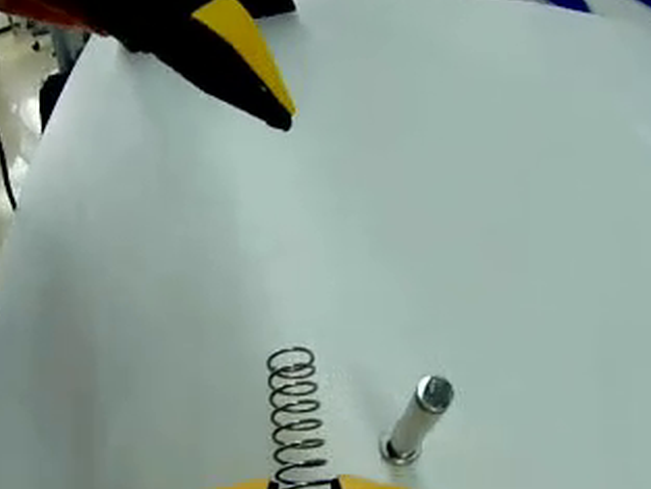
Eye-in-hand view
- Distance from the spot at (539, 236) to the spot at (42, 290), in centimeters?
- 29.8 centimeters
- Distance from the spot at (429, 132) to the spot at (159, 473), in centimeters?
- 28.9 centimeters
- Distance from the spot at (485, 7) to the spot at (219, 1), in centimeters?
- 66.2 centimeters
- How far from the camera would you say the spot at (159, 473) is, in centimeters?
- 15.0 centimeters
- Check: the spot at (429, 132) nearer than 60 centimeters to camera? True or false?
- True
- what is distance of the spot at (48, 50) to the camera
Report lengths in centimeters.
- 268.0 centimeters
